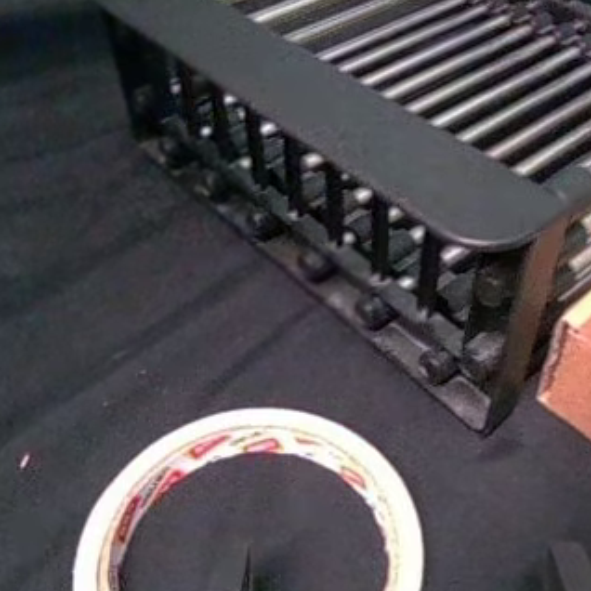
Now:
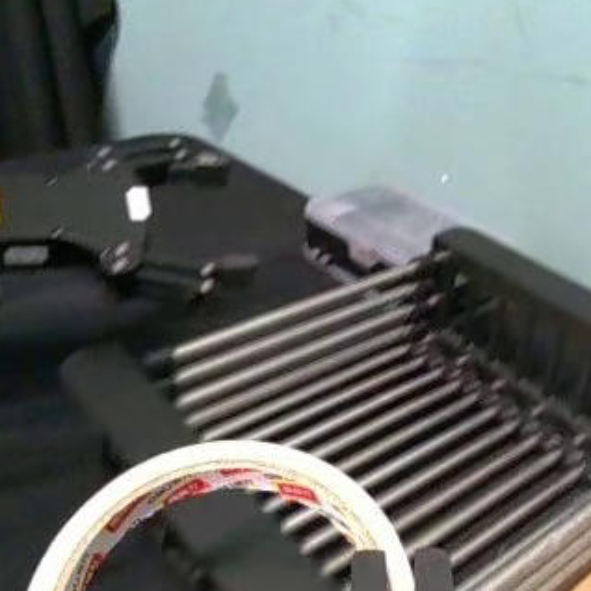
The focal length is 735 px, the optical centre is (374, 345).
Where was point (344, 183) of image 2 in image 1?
out of view
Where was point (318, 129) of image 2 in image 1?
out of view
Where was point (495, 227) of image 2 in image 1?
out of view
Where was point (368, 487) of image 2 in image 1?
[442, 128]
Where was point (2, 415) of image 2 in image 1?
[6, 95]
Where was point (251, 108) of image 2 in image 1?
out of view
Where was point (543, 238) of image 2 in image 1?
out of view
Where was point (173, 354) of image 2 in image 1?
out of view
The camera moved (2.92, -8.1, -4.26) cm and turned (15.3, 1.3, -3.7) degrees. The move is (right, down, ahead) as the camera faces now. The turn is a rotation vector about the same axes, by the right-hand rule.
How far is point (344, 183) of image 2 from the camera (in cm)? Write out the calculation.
In image 1: out of view, so can't triangulate
Estimated depth ≈ 70.2 cm
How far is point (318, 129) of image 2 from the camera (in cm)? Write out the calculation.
In image 1: out of view, so can't triangulate
Estimated depth ≈ 70.5 cm
